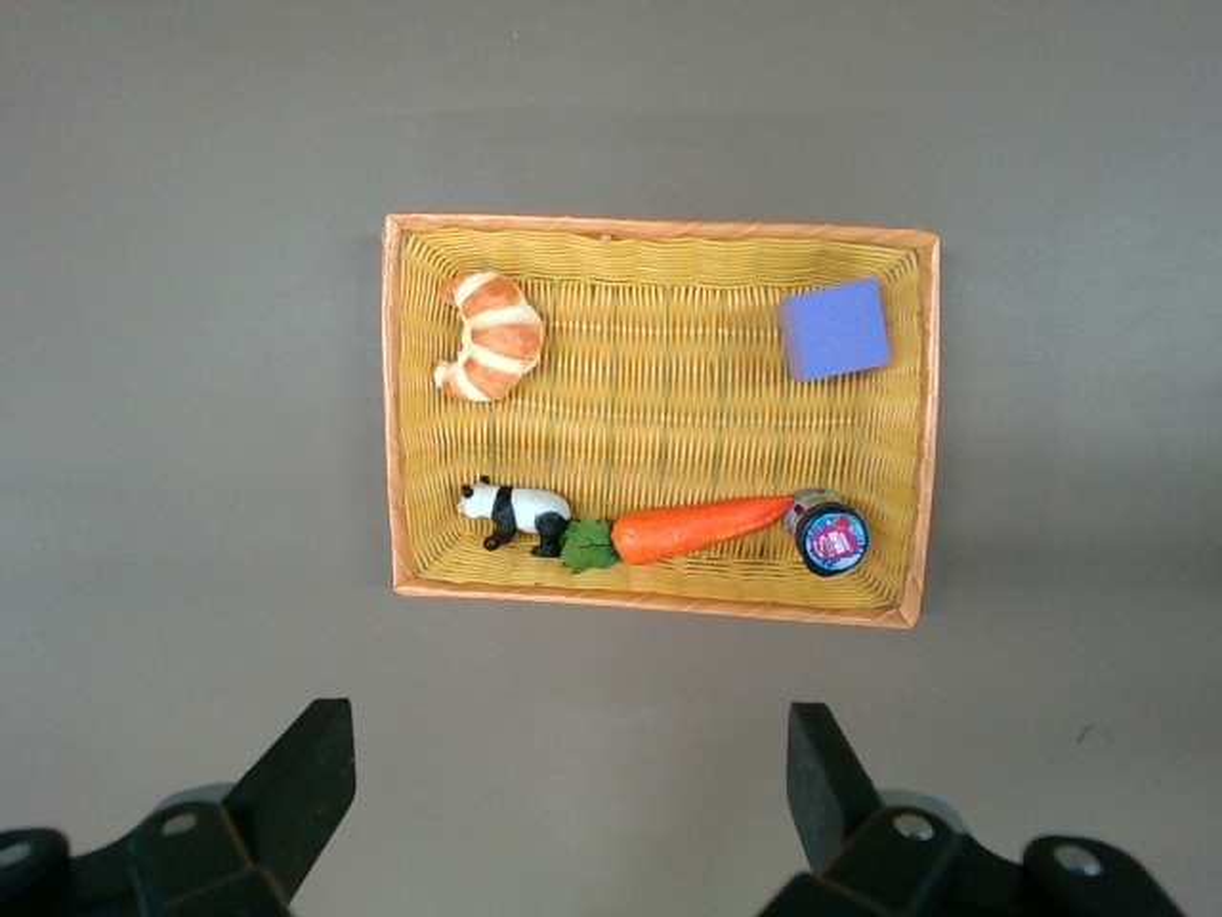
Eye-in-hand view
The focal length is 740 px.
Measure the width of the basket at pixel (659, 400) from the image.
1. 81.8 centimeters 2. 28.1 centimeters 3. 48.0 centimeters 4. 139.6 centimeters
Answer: 2
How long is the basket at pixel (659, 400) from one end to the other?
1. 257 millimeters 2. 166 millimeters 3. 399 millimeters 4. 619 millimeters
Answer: 3
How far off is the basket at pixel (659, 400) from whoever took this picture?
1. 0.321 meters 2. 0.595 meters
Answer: 2
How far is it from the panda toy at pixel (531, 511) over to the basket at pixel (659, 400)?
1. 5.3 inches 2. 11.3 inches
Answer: 1
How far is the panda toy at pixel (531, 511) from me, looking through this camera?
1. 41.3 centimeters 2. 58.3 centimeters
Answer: 2
